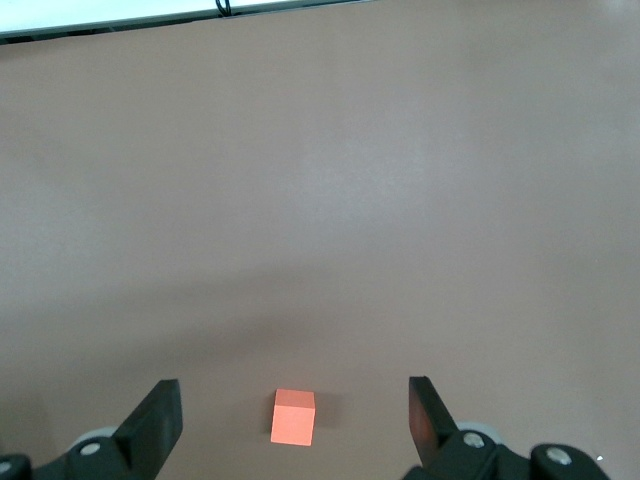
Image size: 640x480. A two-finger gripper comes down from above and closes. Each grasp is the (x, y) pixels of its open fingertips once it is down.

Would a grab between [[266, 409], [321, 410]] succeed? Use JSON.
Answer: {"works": true}

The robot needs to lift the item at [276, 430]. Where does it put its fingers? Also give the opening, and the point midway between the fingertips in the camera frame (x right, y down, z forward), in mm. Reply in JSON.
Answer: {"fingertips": [[267, 412], [319, 417]], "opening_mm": 83, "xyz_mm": [-47, 279, 620]}

